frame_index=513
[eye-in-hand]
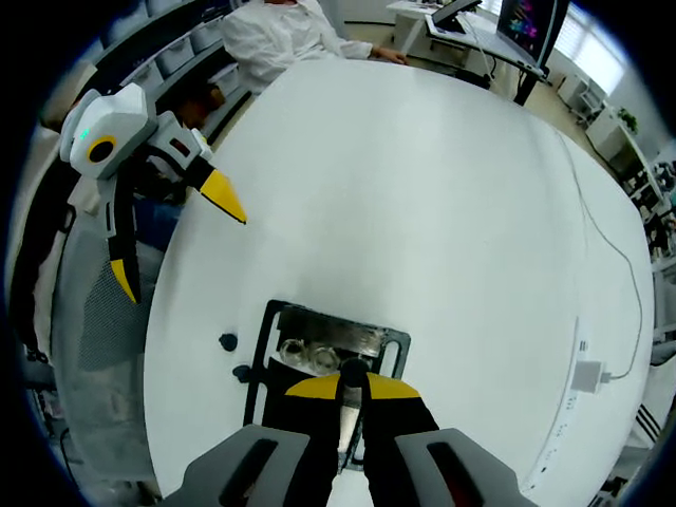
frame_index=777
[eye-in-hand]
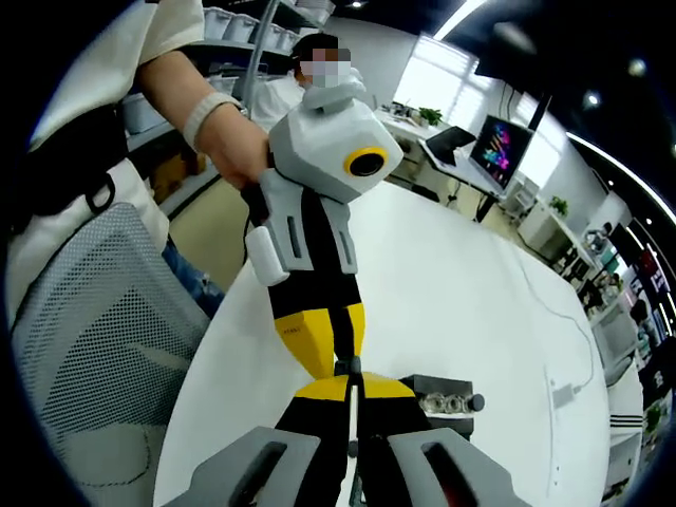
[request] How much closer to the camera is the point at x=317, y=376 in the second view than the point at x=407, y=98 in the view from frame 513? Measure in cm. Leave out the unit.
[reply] 16.2
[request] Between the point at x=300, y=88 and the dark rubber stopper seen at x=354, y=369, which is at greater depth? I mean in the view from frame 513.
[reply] point at x=300, y=88
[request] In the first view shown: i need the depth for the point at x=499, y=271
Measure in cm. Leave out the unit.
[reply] 20.6
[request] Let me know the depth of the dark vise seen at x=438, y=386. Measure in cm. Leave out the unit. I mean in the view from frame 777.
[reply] 18.9
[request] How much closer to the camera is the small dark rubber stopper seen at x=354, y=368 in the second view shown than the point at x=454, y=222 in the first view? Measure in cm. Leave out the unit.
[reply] 10.0
